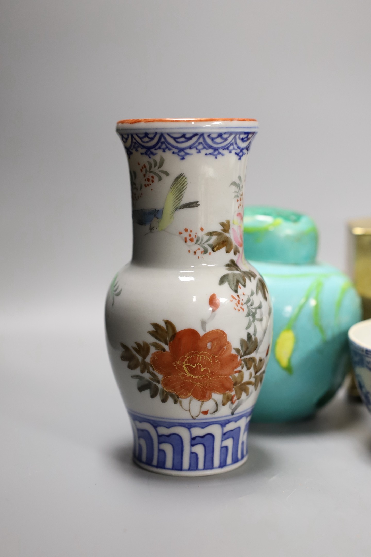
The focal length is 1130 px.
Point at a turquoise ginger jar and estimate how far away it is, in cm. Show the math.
Pixel: (298, 314)
Edge pixels: (287, 211), (312, 413)
Size in the image = sqrt((312 - 287)^2 + (413 - 211)^2) = 204 px
Actual size ≈ 13.0 cm
Distance = focal length * actual size / size in the image = 1130 * 13.0 / 204 = 72.0 cm
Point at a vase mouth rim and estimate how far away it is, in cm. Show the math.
Pixel: (188, 122)
Edge pixels: (117, 123), (257, 122)
Size in the image = sqrt((257 - 117)^2 + (123 - 122)^2) = 140 px
Actual size ≈ 7.7 cm
Distance = focal length * actual size / size in the image = 1130 * 7.7 / 140 = 62.1 cm
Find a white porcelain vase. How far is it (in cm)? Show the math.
Pixel: (188, 297)
Edge pixels: (186, 121), (188, 475)
Size in the image = sqrt((188 - 186)^2 + (475 - 121)^2) = 354 px
Actual size ≈ 19.9 cm
Distance = focal length * actual size / size in the image = 1130 * 19.9 / 354 = 63.5 cm
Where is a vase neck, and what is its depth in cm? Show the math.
Pixel: (187, 200)
Edge pixels: (184, 267), (193, 131)
Size in the image = sqrt((193 - 184)^2 + (267 - 131)^2) = 136 px
Actual size ≈ 7.6 cm
Distance = focal length * actual size / size in the image = 1130 * 7.6 / 136 = 63.1 cm
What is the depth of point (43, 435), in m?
0.715
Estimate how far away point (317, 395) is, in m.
0.733
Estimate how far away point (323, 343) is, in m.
0.720
